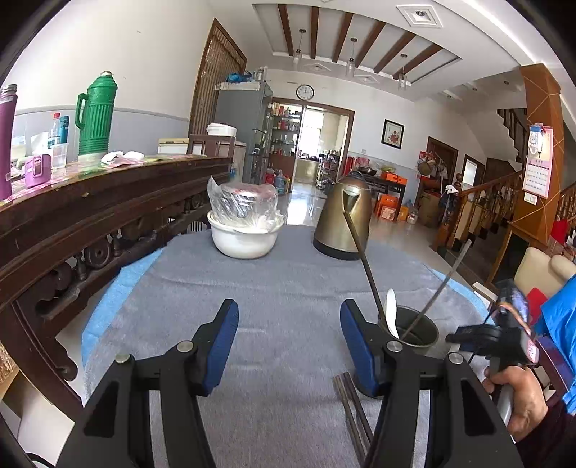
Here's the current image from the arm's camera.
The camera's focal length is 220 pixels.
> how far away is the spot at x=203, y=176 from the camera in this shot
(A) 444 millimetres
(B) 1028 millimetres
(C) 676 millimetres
(C) 676 millimetres
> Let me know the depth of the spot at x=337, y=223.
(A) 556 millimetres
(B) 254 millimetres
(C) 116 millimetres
(A) 556 millimetres
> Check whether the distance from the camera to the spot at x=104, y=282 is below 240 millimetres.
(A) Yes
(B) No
(B) No
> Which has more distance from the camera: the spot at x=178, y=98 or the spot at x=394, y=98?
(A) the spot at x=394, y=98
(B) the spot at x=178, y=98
(A) the spot at x=394, y=98
